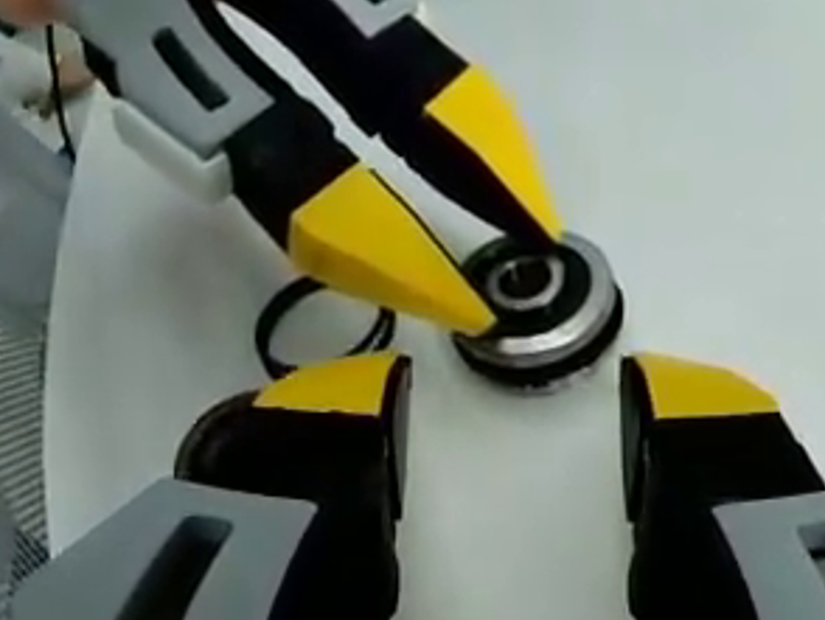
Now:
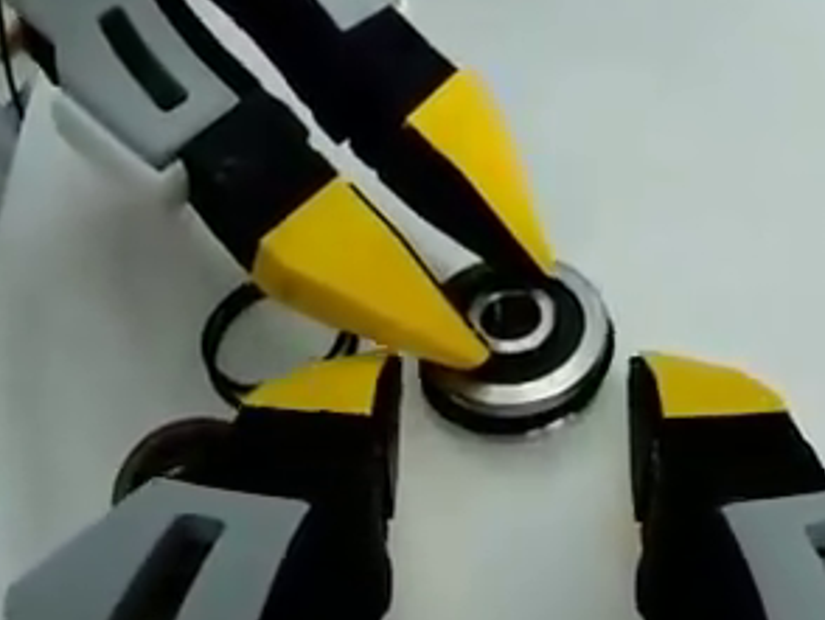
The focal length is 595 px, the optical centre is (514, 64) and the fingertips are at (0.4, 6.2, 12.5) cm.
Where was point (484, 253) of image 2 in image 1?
[499, 225]
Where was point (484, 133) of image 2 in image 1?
[496, 119]
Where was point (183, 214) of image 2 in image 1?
[228, 204]
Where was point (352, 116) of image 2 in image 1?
[378, 110]
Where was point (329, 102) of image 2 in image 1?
[358, 99]
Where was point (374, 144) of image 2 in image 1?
[398, 133]
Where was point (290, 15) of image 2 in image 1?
[320, 27]
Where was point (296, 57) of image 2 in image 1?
[326, 63]
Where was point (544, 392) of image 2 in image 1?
[555, 341]
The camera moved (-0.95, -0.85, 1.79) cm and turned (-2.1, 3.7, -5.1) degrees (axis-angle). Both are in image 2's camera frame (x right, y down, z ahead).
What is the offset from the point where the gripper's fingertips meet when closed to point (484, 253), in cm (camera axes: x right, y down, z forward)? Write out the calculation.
Same point in image 1: (499, 225)
Lens distortion: small
With the camera's turn undone = (499, 225) rotated by (2.1, -3.7, 5.1) degrees = (448, 199)
Disparity in y = 199 - 253 = -54 px
Pixels from centre = 199 - 64 = 135 px
Depth = (focal length * move down - pixels from centre * move ahead) / disparity = (595 * (-0.85) - 135 * 1.79) / (-54) = (-505.75 - 241.65) / (-54) = -747.4 / (-54) = 13.8 cm
Right of the camera ~ -0.7 cm
Down from the camera ~ 4.6 cm
From the fingertips = (right, down, depth) - fingertips = (-0.7, 4.6, 13.8) - (0.4, 6.2, 12.5) = (-1.1, -1.6, 1.3) cm
Between the fingers? maybe
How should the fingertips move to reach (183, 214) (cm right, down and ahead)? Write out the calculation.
Same point in image 1: (228, 204)
Lens distortion: too large to triangulate
Depth ~ 18.4 cm
Right of the camera ~ -11.8 cm
Down from the camera ~ 5.4 cm
From the fingertips = (right, down, depth) - fingertips = (-11.8, 5.4, 18.4) - (0.4, 6.2, 12.5) = (-12.2, -0.8, 5.9) cm
Between the fingers? no
